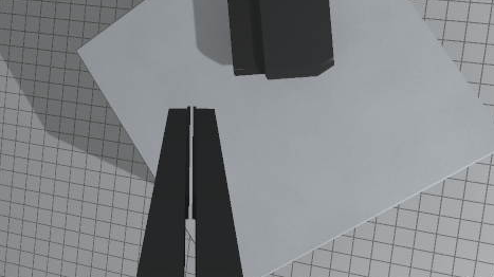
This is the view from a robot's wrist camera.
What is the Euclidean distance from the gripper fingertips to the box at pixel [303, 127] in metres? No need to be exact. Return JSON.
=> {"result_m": 0.08}
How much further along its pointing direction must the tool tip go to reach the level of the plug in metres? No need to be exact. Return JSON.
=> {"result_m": 0.06}
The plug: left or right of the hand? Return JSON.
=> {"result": "right"}
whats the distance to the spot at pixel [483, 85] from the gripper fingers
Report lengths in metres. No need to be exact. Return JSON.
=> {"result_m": 0.19}
